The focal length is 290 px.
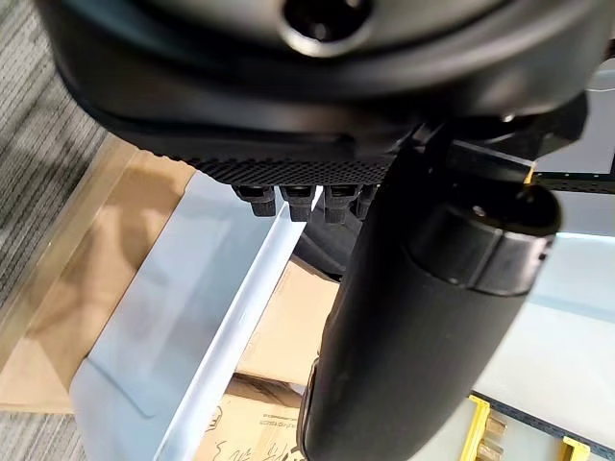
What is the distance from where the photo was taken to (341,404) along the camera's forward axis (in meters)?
0.085

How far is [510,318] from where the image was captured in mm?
61

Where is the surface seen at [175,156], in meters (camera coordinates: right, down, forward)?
(-0.036, -0.021, 0.071)

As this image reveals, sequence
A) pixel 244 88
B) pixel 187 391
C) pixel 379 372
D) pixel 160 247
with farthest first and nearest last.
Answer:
pixel 160 247 → pixel 187 391 → pixel 379 372 → pixel 244 88

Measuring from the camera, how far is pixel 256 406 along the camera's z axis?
44.5 cm

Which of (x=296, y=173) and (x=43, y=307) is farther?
(x=43, y=307)

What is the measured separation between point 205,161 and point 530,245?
0.077 metres

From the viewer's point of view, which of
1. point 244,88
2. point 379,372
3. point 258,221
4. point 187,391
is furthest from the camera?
point 258,221

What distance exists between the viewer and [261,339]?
47.4 cm

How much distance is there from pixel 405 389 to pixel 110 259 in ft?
1.827

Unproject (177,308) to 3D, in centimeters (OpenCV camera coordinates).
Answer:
(-19.4, 9.0, 39.2)

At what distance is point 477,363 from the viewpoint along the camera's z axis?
68 millimetres

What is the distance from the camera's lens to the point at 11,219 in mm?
512

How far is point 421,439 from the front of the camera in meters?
0.086

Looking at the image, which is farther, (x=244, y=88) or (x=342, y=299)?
(x=342, y=299)

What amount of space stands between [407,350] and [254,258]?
296 mm

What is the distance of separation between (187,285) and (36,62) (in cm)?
50.1

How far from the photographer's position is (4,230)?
0.509 m

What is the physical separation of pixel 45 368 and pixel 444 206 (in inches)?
24.61

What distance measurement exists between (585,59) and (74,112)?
75.4cm

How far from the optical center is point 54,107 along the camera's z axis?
53.1cm

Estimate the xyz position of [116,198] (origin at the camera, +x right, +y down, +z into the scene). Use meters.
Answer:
(-0.338, -0.071, 0.482)

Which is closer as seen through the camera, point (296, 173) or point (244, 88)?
point (244, 88)
